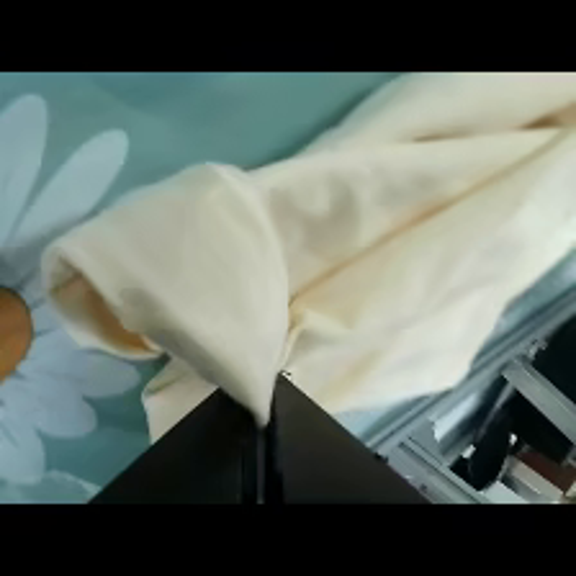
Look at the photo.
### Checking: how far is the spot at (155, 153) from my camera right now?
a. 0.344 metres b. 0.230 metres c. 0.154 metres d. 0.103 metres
c. 0.154 metres

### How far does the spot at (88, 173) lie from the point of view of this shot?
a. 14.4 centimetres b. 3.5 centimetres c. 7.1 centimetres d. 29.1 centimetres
a. 14.4 centimetres

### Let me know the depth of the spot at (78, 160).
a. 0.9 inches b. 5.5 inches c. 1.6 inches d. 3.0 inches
b. 5.5 inches

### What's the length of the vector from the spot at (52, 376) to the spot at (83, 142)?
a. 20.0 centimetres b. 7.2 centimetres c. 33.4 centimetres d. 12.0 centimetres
b. 7.2 centimetres

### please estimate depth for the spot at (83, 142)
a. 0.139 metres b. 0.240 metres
a. 0.139 metres

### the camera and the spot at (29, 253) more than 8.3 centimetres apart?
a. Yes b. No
a. Yes

